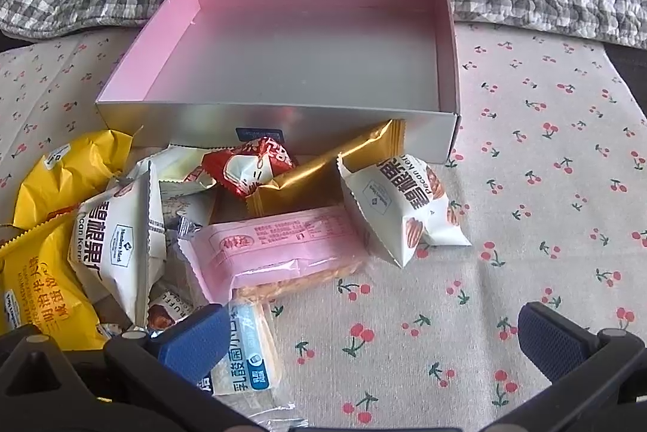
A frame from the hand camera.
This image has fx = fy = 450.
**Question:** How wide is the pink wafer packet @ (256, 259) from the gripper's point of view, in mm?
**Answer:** Probably around 38 millimeters.

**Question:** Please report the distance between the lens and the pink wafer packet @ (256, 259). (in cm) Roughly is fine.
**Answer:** Somewhere near 19 centimeters.

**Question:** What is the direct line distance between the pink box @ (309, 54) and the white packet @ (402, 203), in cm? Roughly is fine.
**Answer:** The distance is about 20 centimeters.

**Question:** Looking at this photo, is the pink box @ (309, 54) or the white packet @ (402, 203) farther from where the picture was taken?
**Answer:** The pink box is the farther one.

